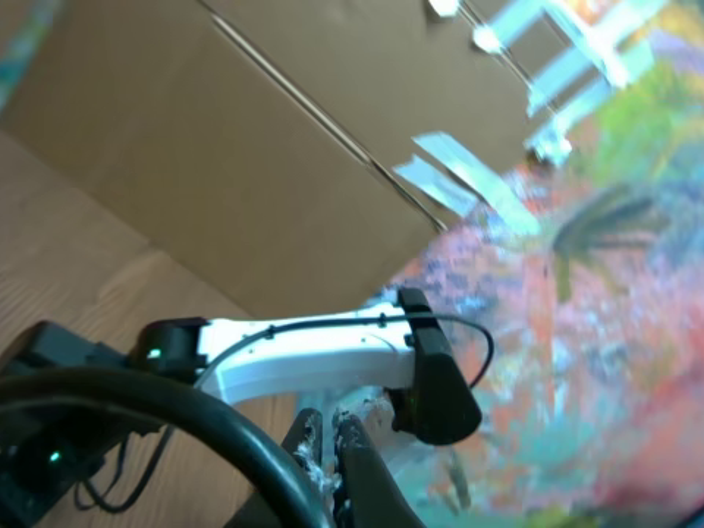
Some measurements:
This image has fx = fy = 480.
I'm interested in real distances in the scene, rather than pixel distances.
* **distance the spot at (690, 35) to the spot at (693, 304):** 0.603 meters
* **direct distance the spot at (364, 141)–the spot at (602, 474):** 1.168 meters
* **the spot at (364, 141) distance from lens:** 0.938 meters
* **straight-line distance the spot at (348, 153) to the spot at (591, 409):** 0.936 meters
